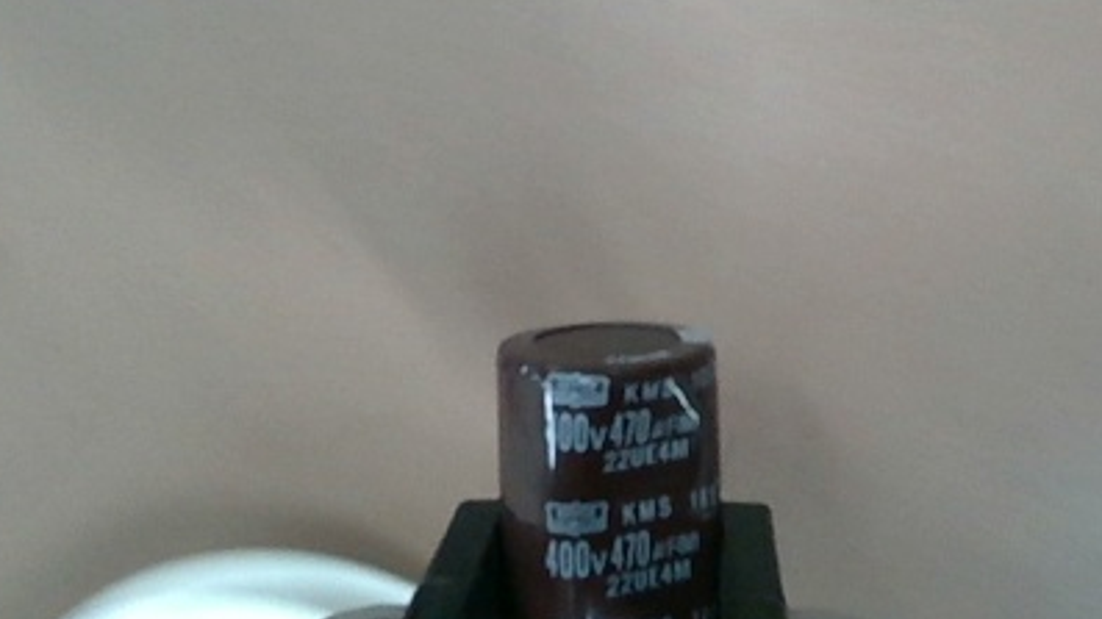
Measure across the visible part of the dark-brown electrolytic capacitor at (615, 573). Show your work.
Real span: about 2.8 cm
Edge pixels: (509, 576), (717, 571)
Apparent span = sqrt((717 - 509)^2 + (576 - 571)^2) = 208 px
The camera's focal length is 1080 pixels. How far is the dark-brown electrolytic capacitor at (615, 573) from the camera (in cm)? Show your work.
Distance from the camera = focal length * real span / apparent span = 1080 * 2.8 / 208 = 14.5 cm
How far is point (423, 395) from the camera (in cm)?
23.3
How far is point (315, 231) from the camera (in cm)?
23.2
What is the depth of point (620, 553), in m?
0.138
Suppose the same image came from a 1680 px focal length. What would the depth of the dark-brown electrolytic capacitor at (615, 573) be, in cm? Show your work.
Distance from the camera = focal length * real span / apparent span = 1680 * 2.8 / 208 = 22.6 cm
